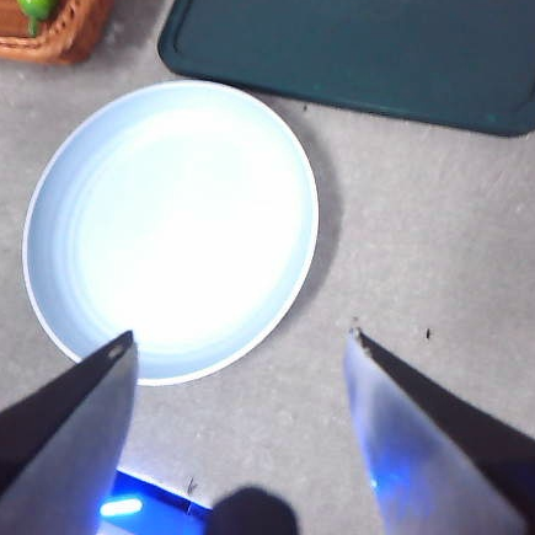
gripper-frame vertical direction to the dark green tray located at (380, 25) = Up
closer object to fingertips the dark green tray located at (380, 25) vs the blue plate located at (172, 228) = The blue plate
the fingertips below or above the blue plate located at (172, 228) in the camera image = Below
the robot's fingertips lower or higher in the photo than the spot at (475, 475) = Higher
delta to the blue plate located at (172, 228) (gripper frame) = Left: 4.6 cm, down: 5.6 cm, forward: 23.4 cm
